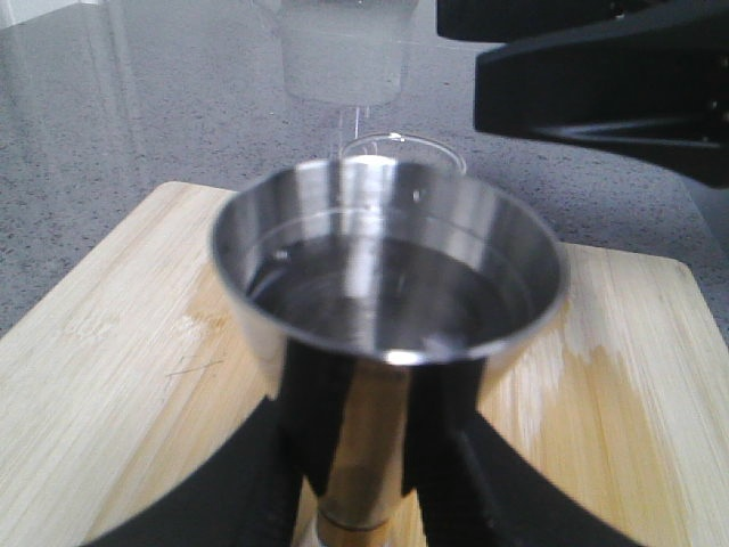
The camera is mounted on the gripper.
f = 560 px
1. Judging by depth only, is the spot at pixel 616,286 nearer to the viewer than the spot at pixel 237,275?
No
2. Is the spot at pixel 26,357 less than 30 centimetres out from the lens?
Yes
3. The spot at pixel 265,104 or the spot at pixel 286,307, which one's closer?
spot at pixel 286,307
4. Camera distance of the spot at pixel 178,165 in cm? Digits only.
36.6
